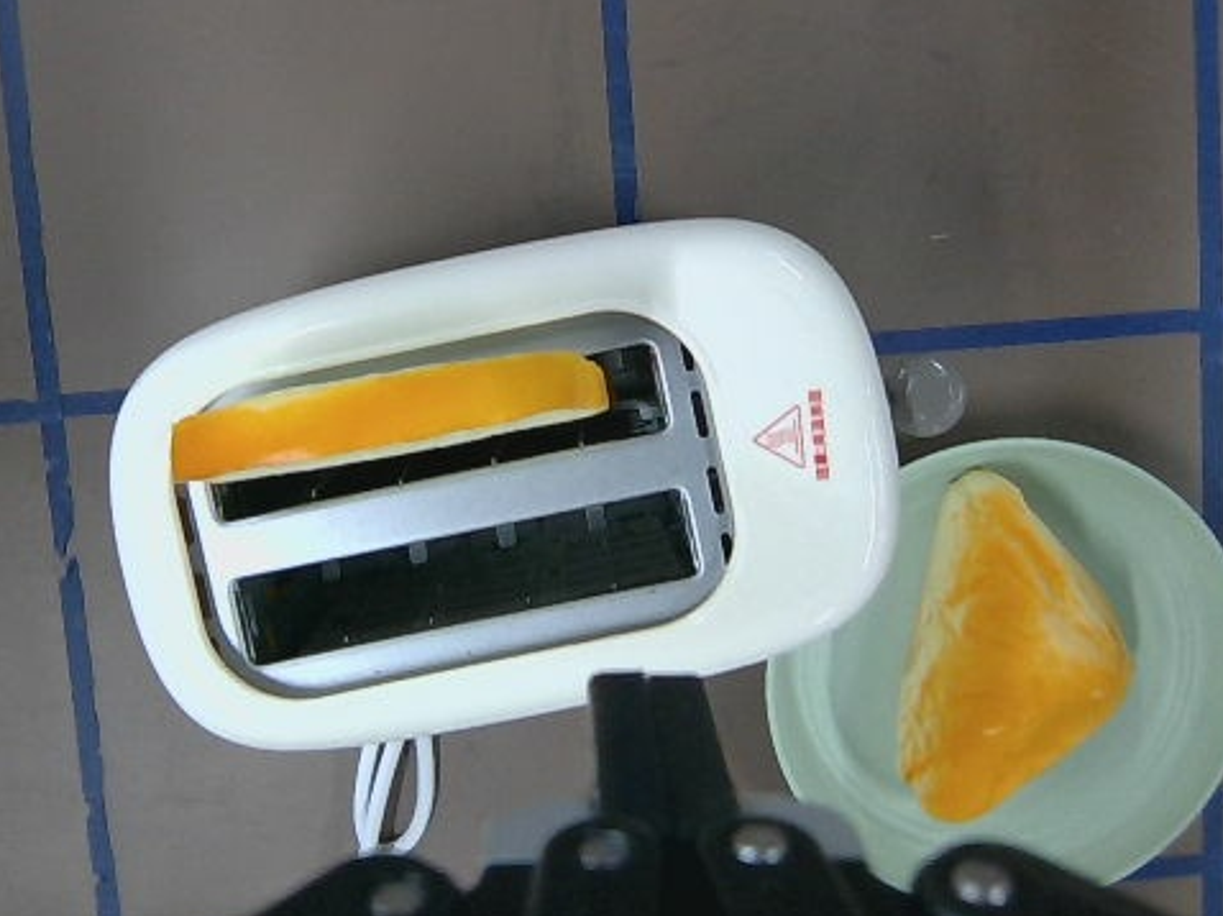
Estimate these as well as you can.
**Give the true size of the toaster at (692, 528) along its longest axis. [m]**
I'd say 0.218 m.

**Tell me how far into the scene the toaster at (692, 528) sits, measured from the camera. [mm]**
332 mm.

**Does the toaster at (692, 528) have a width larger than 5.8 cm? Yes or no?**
Yes.

